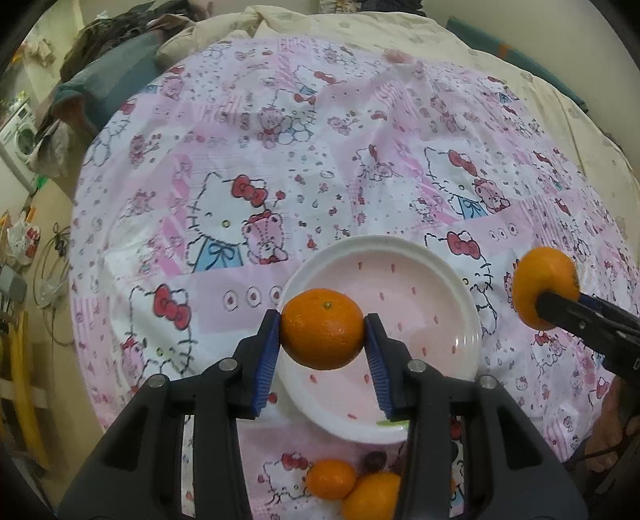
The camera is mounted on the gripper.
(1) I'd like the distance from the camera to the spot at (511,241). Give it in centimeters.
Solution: roughly 26.3 cm
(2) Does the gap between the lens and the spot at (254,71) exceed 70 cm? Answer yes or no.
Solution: no
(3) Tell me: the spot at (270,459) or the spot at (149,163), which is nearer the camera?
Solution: the spot at (270,459)
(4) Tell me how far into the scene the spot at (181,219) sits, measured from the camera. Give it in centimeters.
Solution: roughly 24.4 cm
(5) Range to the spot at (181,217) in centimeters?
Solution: roughly 24.6 cm
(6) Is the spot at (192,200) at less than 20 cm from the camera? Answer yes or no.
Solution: no
